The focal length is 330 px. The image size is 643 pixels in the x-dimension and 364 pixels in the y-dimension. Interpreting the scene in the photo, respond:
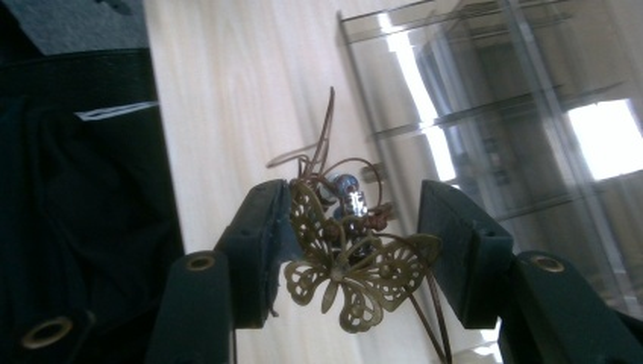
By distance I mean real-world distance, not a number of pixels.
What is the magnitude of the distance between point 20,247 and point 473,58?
17.30 inches

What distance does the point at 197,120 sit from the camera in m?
0.269

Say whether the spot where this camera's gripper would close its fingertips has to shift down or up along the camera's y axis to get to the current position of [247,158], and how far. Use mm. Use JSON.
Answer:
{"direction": "up", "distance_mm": 28}

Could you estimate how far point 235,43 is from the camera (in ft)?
0.935

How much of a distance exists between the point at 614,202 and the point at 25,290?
530 millimetres

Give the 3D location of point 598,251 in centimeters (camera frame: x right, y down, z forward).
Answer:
(25.0, 6.1, 29.4)

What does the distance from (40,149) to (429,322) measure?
380mm

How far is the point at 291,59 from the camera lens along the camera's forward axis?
28.8 cm

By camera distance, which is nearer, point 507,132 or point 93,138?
point 507,132

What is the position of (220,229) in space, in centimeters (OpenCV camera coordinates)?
(-7.7, 3.6, 25.6)

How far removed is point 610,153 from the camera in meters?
0.309

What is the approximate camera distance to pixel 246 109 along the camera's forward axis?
27.6 centimetres

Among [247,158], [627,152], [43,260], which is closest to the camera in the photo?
[247,158]

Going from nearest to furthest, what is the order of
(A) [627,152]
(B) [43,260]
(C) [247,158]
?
(C) [247,158] → (B) [43,260] → (A) [627,152]

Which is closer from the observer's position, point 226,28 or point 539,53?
point 226,28

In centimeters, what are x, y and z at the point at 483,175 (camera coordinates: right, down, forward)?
(14.5, -0.7, 29.2)

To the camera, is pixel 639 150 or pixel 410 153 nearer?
pixel 410 153

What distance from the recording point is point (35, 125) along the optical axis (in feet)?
1.011

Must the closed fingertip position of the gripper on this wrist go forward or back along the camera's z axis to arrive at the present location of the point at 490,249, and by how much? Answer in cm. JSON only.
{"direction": "back", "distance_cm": 4.3}

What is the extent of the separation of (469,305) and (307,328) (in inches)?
7.98

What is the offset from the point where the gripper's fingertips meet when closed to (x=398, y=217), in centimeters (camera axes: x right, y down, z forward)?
(5.7, 2.1, 16.5)

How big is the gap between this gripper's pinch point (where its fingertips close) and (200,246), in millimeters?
178

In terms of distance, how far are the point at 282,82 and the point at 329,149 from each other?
71mm

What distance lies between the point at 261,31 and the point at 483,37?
0.209 metres

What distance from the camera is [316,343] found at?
0.253 m

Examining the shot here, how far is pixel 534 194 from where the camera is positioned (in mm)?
294

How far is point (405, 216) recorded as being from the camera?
0.278m
